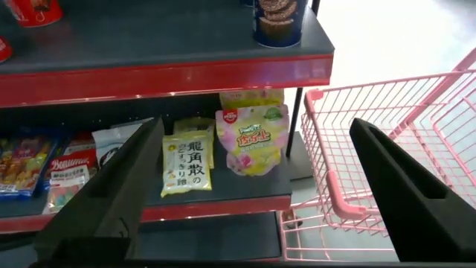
Before I pick it up, is the yellow packet seen at x=186, y=177 wider than 8 cm? Answer: yes
Where along the depth axis is the red crisp tube seen at x=35, y=13, counting from the camera? Answer: I'd say 36.5 cm.
